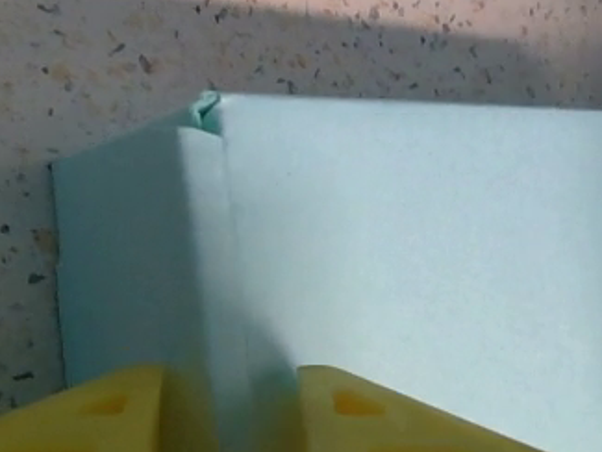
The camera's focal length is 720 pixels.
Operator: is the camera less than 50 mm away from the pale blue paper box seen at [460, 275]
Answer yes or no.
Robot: No
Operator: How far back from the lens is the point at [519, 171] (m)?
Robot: 0.136 m
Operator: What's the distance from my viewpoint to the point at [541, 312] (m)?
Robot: 0.138 m
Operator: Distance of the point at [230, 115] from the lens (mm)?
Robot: 92 mm
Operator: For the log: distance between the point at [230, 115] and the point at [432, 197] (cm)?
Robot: 4.1 cm
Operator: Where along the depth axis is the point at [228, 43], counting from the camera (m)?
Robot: 0.143 m
